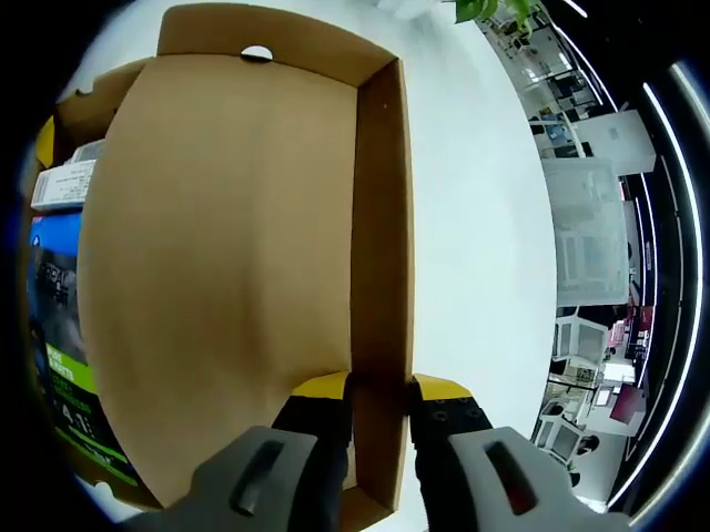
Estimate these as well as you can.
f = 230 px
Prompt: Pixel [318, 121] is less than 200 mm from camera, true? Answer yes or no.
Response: Yes

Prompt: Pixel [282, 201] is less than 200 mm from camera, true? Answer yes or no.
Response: Yes

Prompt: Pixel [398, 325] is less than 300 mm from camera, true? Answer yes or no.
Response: Yes

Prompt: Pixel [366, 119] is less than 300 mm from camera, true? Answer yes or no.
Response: Yes

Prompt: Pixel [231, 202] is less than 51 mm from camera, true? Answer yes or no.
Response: No

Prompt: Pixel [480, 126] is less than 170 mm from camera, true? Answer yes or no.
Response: No

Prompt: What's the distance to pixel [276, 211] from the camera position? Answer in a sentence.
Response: Seen from the camera, pixel [276, 211] lies at a depth of 112 mm.

